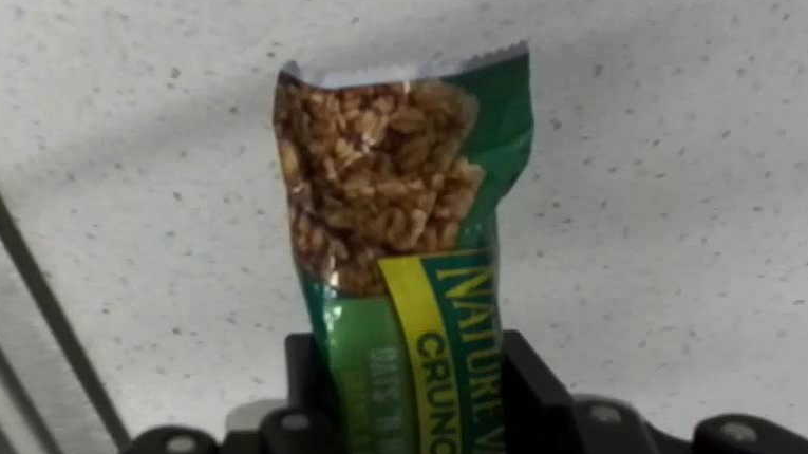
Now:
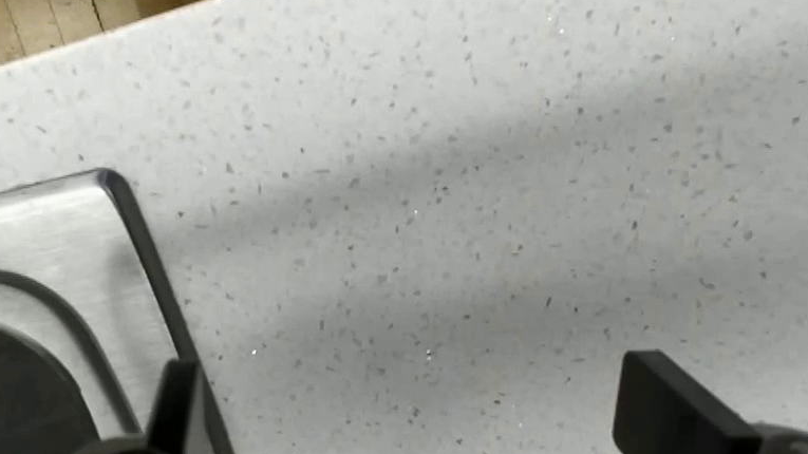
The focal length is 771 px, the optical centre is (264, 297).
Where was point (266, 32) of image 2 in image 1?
out of view
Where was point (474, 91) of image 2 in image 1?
out of view
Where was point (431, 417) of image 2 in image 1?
[195, 78]
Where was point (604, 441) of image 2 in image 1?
hidden
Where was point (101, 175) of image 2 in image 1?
out of view
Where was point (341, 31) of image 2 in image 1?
out of view
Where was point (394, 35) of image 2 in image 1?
out of view
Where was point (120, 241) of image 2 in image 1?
out of view
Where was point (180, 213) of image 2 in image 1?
out of view
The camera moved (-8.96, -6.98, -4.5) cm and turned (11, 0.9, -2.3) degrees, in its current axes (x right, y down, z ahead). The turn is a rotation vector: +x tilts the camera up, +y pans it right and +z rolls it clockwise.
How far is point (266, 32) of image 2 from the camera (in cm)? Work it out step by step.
In image 1: out of view, so can't triangulate
Depth by eye ≈ 26.0 cm
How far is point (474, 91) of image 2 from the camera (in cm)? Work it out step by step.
In image 1: out of view, so can't triangulate
Depth by eye ≈ 26.5 cm
